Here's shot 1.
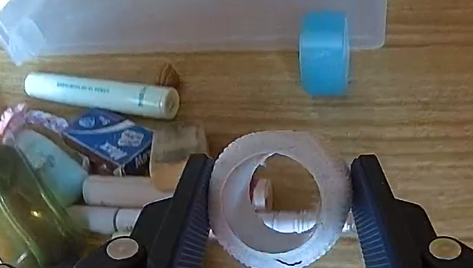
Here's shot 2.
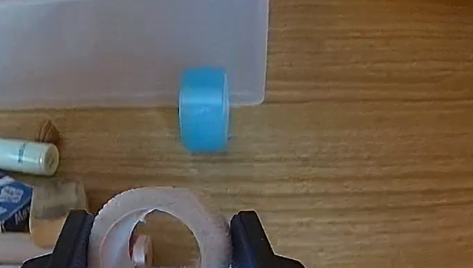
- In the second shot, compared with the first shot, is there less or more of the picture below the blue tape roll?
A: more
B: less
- B
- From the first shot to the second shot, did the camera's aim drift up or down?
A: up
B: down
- A
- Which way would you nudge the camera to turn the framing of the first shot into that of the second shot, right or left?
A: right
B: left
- A
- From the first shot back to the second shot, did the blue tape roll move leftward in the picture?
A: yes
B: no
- A
